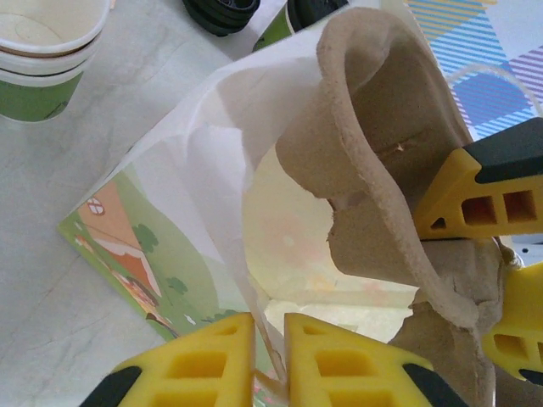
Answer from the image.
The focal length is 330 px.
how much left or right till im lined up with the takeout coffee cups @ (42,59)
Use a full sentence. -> With respect to the gripper tips, the lateral displacement of the takeout coffee cups @ (42,59) is 12.2 cm left.
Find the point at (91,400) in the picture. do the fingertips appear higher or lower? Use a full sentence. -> In the picture, the fingertips appear higher than the point at (91,400).
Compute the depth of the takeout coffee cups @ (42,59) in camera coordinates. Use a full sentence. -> The camera sees the takeout coffee cups @ (42,59) at a depth of 17.9 cm.
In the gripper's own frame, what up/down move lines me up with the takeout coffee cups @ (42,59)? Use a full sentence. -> The gripper's vertical error to the takeout coffee cups @ (42,59), expressed in its own frame, is 6.5 cm up.
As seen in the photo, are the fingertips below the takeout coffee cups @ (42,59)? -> Yes.
